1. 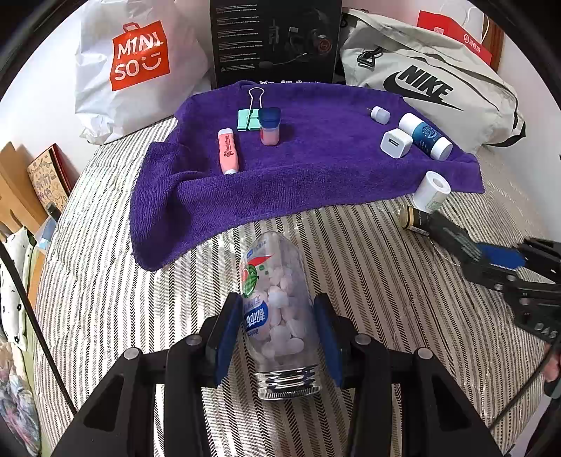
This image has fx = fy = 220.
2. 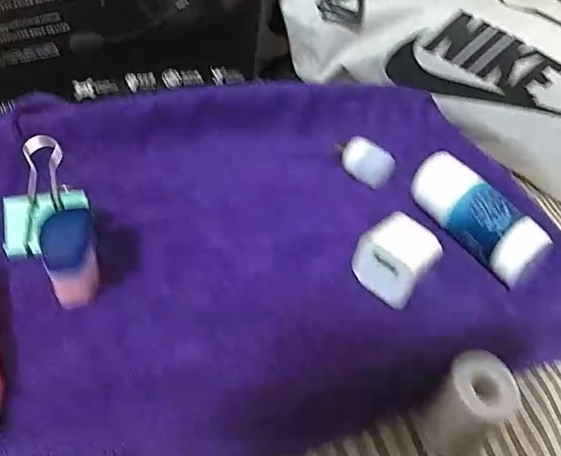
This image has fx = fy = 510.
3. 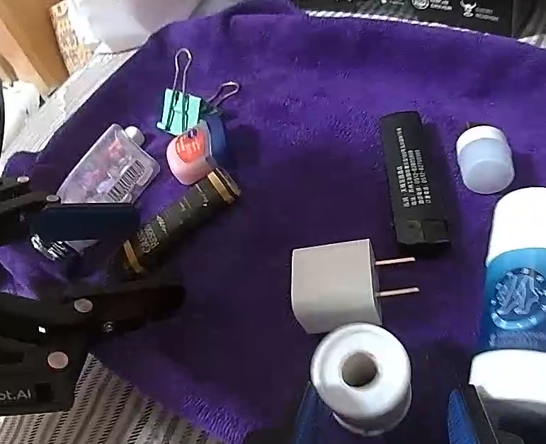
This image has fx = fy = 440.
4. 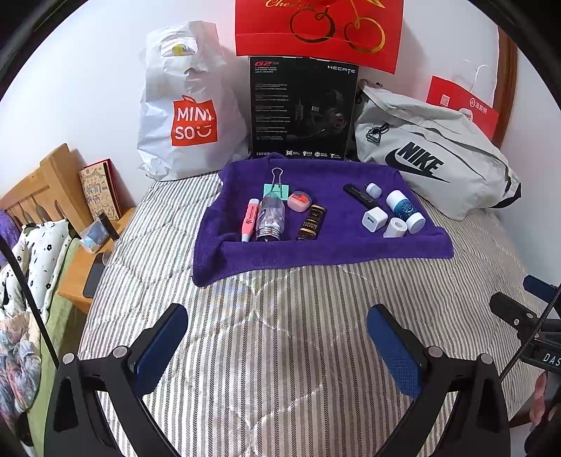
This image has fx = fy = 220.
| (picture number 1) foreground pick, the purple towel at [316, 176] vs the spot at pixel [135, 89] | The purple towel at [316, 176] |
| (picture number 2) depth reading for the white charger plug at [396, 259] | 22 cm |
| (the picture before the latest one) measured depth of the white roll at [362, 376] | 13 cm |
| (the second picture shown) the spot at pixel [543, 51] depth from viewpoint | 30 cm |
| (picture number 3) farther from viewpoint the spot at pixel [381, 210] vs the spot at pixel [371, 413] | The spot at pixel [381, 210] |
